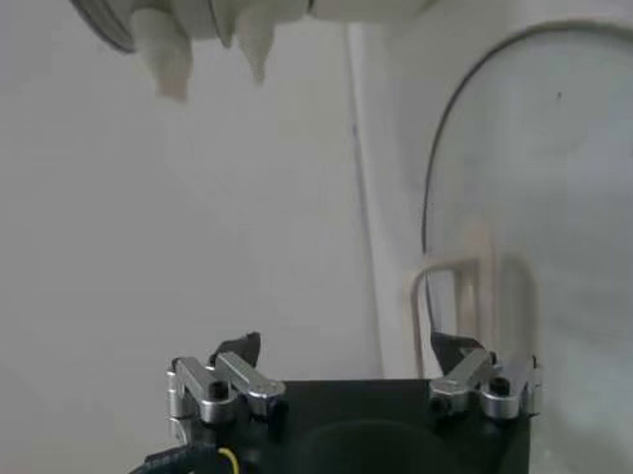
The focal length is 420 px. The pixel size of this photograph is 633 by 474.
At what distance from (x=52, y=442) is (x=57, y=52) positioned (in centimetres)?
53.5

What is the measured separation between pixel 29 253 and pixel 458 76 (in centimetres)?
57.5

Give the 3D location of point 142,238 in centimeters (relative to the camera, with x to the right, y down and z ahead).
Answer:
(-23.7, 0.3, 58.1)

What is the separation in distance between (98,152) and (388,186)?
15.07 inches

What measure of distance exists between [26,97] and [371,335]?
1.849 ft

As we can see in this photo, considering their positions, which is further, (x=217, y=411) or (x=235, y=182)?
(x=235, y=182)

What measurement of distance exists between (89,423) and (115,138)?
404 mm

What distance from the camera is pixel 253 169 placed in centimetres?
58.4

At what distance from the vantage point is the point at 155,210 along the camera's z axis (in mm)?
578

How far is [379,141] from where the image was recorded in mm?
476

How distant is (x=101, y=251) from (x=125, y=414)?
0.782 ft

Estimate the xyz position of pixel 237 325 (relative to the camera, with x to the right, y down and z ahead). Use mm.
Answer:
(-113, 127, 609)

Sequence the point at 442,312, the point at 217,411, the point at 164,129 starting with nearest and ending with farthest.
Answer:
the point at 217,411
the point at 442,312
the point at 164,129

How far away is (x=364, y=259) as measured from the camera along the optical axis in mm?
613

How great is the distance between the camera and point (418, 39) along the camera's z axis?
32.7 centimetres

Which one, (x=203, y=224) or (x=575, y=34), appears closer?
(x=575, y=34)

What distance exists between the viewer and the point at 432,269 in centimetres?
36.3

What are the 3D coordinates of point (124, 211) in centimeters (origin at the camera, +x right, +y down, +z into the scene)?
(-25.9, -3.4, 57.4)

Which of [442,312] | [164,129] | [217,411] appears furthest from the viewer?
[164,129]

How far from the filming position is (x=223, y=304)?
0.60 m

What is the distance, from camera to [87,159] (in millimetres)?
560

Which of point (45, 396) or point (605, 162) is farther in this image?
point (45, 396)

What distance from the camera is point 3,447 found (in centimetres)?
59.9
